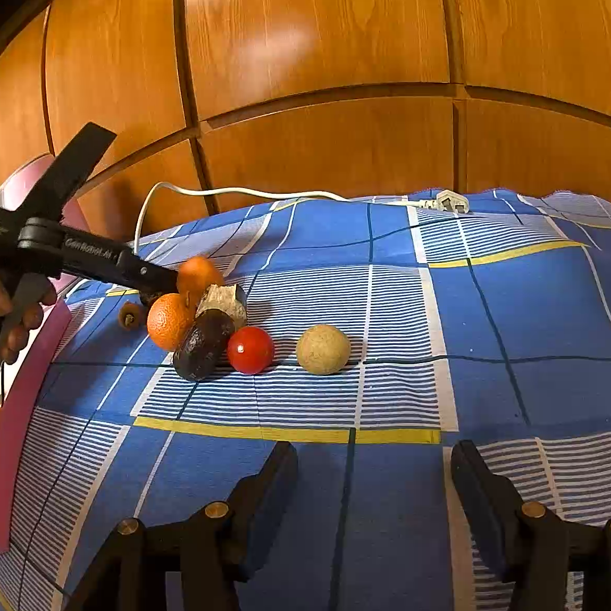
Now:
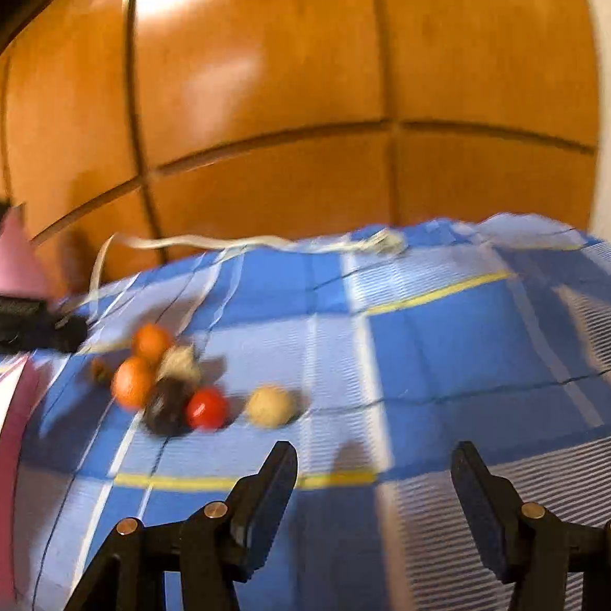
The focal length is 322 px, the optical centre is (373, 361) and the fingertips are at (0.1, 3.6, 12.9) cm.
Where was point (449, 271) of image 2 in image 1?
[517, 235]
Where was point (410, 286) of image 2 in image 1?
[476, 243]
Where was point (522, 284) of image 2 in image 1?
[590, 257]
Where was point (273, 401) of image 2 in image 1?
[325, 347]
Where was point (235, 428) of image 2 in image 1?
[281, 371]
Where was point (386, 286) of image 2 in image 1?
[451, 242]
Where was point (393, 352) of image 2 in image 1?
[458, 309]
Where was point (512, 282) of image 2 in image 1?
[584, 251]
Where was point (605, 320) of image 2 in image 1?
out of view
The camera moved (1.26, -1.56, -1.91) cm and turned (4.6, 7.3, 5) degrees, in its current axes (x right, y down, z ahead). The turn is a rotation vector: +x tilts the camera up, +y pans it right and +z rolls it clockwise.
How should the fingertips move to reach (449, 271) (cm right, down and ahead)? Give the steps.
In image 1: (517, 235)
Lens distortion: too large to triangulate
Depth ≈ 27.0 cm
Right of the camera ≈ 6.7 cm
Down from the camera ≈ -7.9 cm
From the fingertips = (right, down, depth) - fingertips = (6.7, -7.9, 27.0) - (0.1, 3.6, 12.9) = (6.6, -11.5, 14.1) cm
Between the fingers? no
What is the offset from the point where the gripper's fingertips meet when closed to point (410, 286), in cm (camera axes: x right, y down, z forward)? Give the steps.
In image 1: (476, 243)
Lens distortion: too large to triangulate
Depth ≈ 27.6 cm
Right of the camera ≈ 3.3 cm
Down from the camera ≈ -6.6 cm
From the fingertips = (right, down, depth) - fingertips = (3.3, -6.6, 27.6) - (0.1, 3.6, 12.9) = (3.2, -10.2, 14.7) cm
Between the fingers? no
